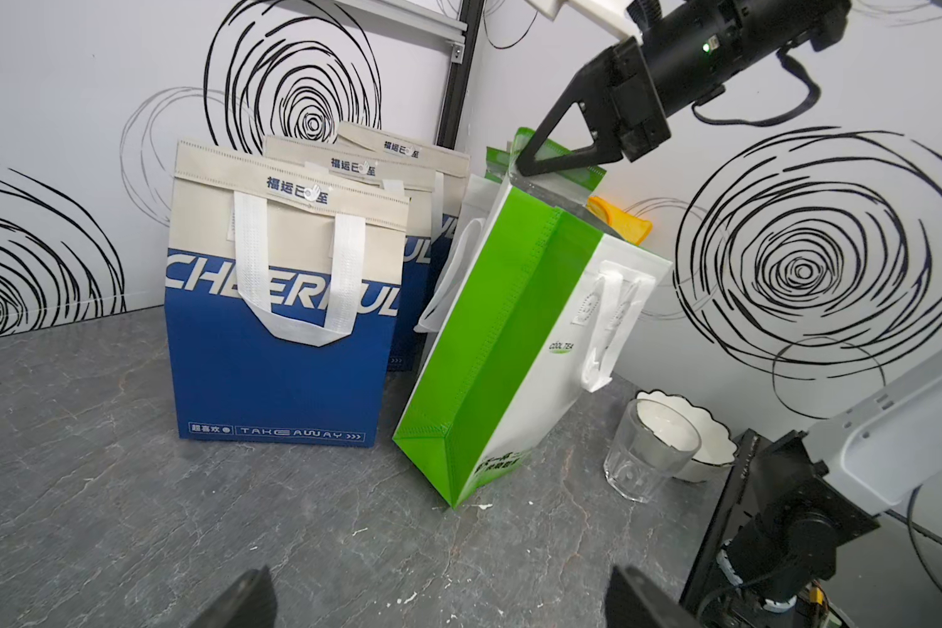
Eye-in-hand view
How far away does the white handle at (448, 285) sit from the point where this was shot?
41.3cm
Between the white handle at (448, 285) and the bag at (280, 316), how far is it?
15.7cm
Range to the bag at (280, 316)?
36.6cm
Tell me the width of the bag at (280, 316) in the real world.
19.2cm
